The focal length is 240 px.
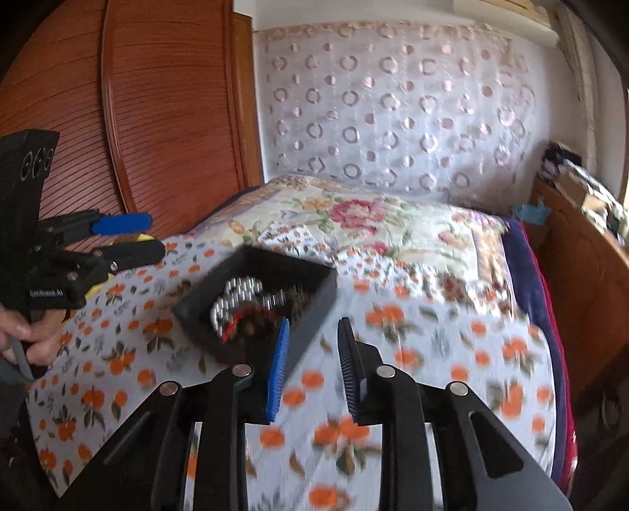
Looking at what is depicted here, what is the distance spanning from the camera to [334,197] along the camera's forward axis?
124.9 cm

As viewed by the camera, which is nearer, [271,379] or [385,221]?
[271,379]

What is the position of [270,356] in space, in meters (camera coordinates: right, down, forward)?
(-0.016, 0.034, 0.085)

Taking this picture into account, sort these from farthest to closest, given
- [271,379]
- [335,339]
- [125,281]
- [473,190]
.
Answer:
1. [473,190]
2. [125,281]
3. [335,339]
4. [271,379]

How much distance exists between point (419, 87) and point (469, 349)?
6.298 feet

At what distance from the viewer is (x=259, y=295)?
280mm

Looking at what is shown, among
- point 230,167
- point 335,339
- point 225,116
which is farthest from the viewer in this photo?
point 230,167

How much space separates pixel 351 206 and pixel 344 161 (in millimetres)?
1013

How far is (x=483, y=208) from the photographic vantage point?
5.263ft

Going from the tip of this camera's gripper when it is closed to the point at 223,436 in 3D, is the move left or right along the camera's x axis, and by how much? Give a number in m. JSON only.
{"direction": "left", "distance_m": 0.024}

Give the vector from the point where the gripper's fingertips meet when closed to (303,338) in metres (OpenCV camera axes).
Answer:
(-0.010, 0.029, 0.080)

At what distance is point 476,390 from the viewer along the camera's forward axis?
172mm

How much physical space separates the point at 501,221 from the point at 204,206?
1.557 m

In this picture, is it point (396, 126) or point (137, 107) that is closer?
point (137, 107)

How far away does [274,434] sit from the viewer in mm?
163

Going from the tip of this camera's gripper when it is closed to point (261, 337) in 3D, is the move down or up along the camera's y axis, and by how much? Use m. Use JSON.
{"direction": "down", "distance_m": 0.030}

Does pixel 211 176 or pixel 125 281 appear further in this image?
pixel 211 176

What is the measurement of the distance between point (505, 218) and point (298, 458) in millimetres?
1432

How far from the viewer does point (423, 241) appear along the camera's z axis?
0.878 meters

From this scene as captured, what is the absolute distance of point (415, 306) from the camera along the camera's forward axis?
0.881 feet

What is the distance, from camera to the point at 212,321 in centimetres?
23.8

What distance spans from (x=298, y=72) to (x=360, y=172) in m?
1.067

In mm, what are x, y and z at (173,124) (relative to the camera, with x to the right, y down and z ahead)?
(-609, -611, 793)

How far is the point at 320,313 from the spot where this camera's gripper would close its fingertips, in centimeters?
10.9

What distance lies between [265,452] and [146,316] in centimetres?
24.4

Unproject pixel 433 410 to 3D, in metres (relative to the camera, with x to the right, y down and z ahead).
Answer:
(0.040, 0.049, 0.063)

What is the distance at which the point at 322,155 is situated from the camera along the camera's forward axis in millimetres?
1996
